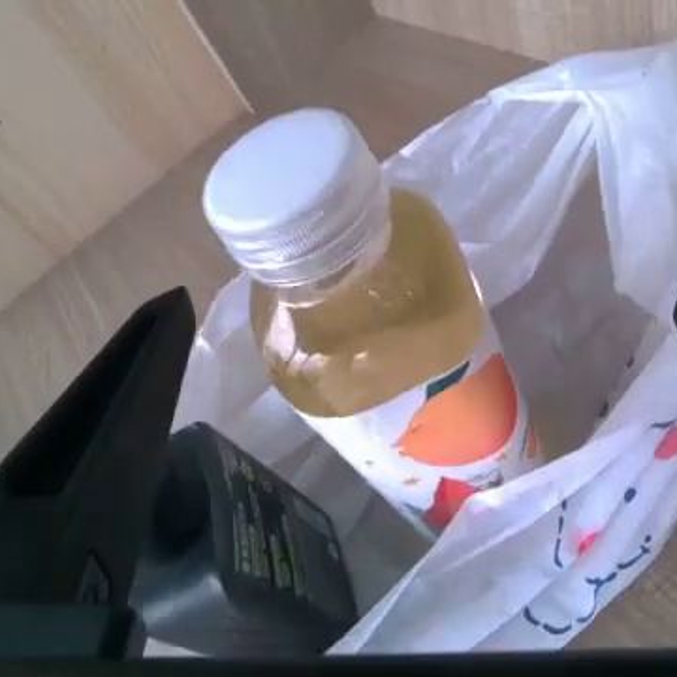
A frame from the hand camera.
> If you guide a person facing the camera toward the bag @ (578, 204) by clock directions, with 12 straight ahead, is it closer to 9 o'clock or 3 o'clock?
9 o'clock
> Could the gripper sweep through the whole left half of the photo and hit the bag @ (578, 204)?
No
